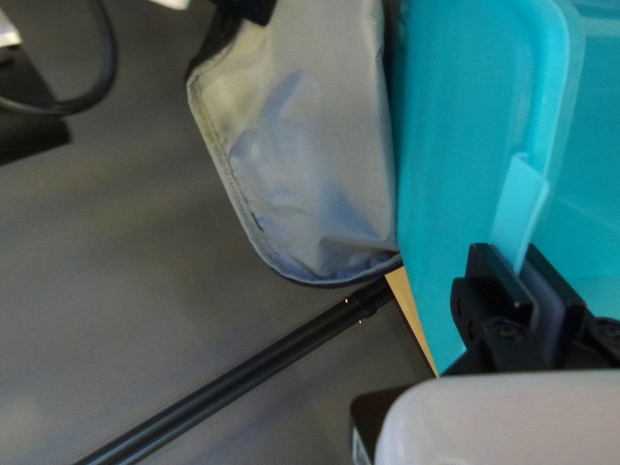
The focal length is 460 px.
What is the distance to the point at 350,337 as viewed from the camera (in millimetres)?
761

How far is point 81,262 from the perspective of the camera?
659mm

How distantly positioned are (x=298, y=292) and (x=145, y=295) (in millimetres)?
242

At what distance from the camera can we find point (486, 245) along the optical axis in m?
0.144

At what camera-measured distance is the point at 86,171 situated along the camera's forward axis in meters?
0.692

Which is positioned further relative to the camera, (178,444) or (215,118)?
(178,444)

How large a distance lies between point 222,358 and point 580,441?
2.198ft

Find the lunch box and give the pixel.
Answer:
[471, 130]

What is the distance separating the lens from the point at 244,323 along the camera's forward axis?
713 mm

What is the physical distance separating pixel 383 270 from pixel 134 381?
1.543 ft

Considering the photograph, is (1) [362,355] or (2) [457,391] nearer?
(2) [457,391]

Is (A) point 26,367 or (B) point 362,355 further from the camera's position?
(B) point 362,355

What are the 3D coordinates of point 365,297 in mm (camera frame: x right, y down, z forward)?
(93, 109, 738)

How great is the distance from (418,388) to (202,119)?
30.0cm

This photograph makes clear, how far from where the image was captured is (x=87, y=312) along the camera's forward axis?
646mm

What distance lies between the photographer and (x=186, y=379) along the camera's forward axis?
663 mm

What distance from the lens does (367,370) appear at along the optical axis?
76.2cm

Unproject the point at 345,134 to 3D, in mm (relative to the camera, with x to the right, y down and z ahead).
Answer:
(26, -72, 326)
